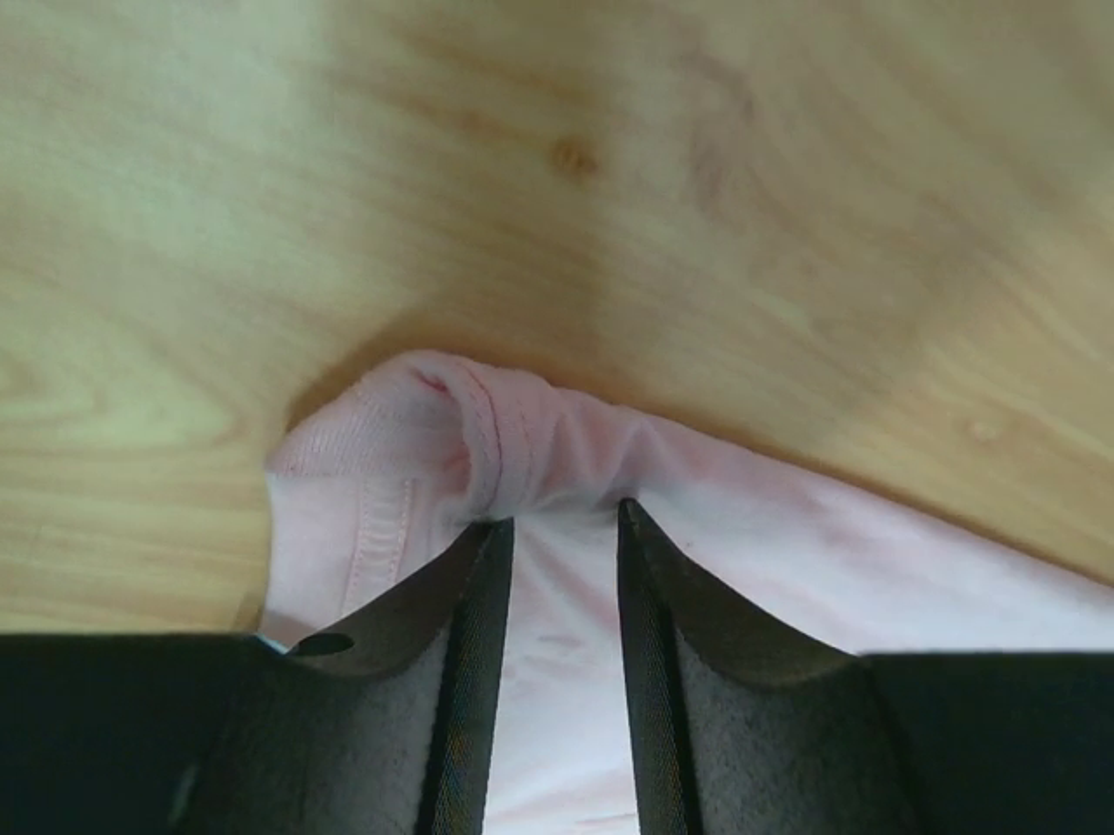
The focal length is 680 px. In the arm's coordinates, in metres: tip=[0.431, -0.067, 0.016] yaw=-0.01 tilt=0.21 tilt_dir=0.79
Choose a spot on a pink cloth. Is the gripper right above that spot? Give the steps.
Pink cloth: pixel (442, 442)
Where the gripper would land: (563, 515)
Error right in the image ≈ -0.023 m
Error up in the image ≈ 0.028 m
Image right, in the arm's axes = (cos(yaw), sin(yaw)) = (cos(-0.01), sin(-0.01)) = (1.000, -0.010)
Image up, in the arm's axes = (-sin(yaw), cos(yaw)) = (0.010, 1.000)
Move = error right × image right + error up × image up = -0.023 × (1.000, -0.010) + 0.028 × (0.010, 1.000) = (-0.023, 0.028) m
New position = tip + move = (0.431, -0.067) + (-0.023, 0.028) = (0.408, -0.039) m
Distance to move = √((-0.023)² + 0.028²) = 0.036 m
Lined up (within 0.02 m)? 0.036 ≥ 0.02, so no
